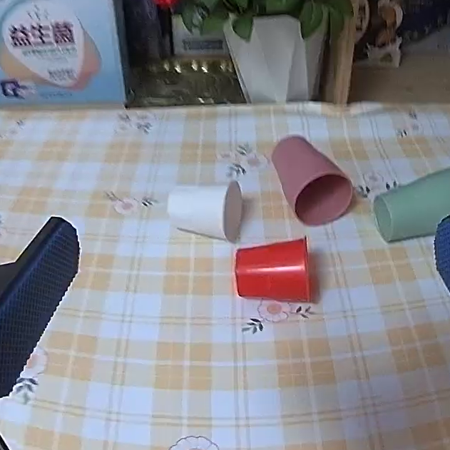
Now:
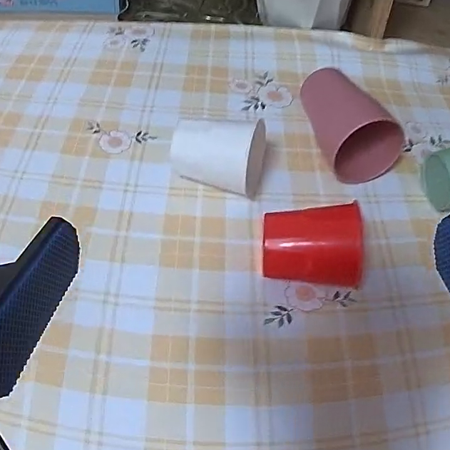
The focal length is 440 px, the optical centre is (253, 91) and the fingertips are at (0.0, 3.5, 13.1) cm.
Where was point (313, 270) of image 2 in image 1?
[273, 290]
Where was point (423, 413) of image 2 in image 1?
[371, 397]
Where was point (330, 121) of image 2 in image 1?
[291, 178]
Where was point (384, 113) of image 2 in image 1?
[333, 168]
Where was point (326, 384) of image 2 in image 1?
[290, 374]
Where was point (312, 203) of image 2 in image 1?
[275, 241]
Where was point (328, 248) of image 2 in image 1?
[284, 273]
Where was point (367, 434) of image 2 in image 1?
[324, 412]
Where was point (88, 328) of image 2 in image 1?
[110, 339]
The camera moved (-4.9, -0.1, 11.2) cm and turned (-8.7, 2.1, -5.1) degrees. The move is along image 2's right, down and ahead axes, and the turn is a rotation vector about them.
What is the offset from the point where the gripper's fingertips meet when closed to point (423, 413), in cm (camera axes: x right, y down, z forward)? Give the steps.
In image 1: (371, 397)
Lens distortion: too large to triangulate
Estimated depth ≈ 22.2 cm
Right of the camera ≈ 11.6 cm
Down from the camera ≈ 21.9 cm
From the fingertips = (right, down, depth) − fingertips = (11.6, 21.9, 22.2) − (0.0, 3.5, 13.1) = (11.6, 18.4, 9.1) cm
Would the fingertips close on that exact spot? no
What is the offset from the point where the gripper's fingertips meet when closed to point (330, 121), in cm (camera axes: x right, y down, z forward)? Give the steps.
In image 1: (291, 178)
Lens distortion: small
Without the rotation = (291, 178) rotated by (8.7, -2.1, 5.1) degrees = (269, 112)
Parallax in x = 269 − 330 = -61 px
Pixels from centre = 269 − 253 = 16 px
Depth = (focal length × move right − pixels from centre × move ahead) / parallax = (440 × (-4.9) − 16 × 11.2) / (-61) = (-2156 − 179.2) / (-61) = -2335.2 / (-61) = 38.3 cm
Right of the camera = (x − centre x) × depth / focal length = (330 − 253) × 38.3 / 440 = 6.7 cm
Down from the camera = (y − centre y) × depth / focal length = (121 − 91) × 38.3 / 440 = 2.6 cm
From the fingertips = (right, down, depth) − fingertips = (6.7, 2.6, 38.3) − (0.0, 3.5, 13.1) = (6.7, -0.9, 25.2) cm
Would the fingertips close on that exact spot? no
